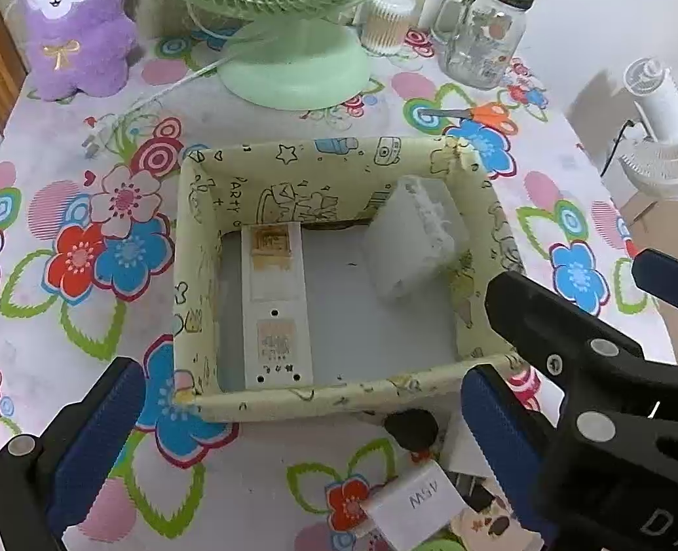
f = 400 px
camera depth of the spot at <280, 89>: 37.7 centimetres
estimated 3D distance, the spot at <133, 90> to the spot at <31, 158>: 13.8 centimetres
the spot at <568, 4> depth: 48.2 centimetres
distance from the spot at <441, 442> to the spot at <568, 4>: 68.4 centimetres
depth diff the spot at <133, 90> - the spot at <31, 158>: 5.5 centimetres
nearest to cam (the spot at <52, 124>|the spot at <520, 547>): the spot at <520, 547>
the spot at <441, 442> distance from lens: 27.2 centimetres
